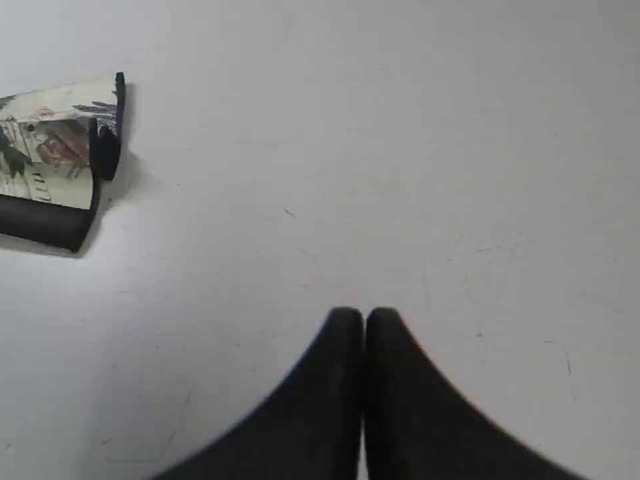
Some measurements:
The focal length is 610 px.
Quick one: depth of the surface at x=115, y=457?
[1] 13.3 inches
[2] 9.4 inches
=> 1
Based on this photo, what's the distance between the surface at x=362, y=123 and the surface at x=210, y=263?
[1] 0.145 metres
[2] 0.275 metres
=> 1
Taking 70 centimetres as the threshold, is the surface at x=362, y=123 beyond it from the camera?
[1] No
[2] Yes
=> 1
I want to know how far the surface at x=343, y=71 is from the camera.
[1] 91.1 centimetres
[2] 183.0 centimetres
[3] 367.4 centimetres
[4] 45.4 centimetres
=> 4
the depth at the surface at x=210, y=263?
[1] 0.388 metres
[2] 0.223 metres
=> 1
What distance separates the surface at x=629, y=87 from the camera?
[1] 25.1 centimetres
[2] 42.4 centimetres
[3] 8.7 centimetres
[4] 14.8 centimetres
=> 2
